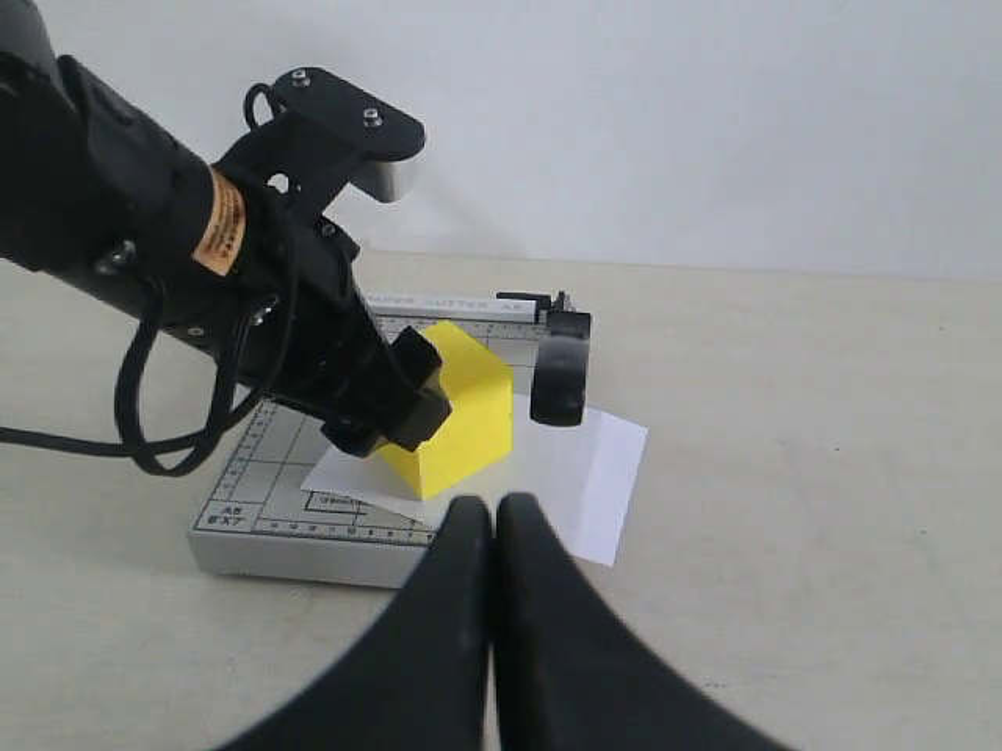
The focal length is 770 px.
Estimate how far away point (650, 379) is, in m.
0.557
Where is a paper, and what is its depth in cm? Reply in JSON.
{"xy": [580, 470], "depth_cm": 43.8}
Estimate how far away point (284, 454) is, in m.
0.448
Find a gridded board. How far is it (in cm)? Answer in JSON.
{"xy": [259, 528], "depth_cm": 40.3}
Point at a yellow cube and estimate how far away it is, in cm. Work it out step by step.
Location: (475, 437)
Edge pixels: (428, 498), (482, 347)
Span in pixels = √((482 − 428)² + (498 − 347)²) = 160 px
Actual span ≈ 8.7 cm
Depth = focal length × actual span ÷ span in pixels = 770 × 8.7 ÷ 160 = 41.9 cm
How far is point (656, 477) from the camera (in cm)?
47.7
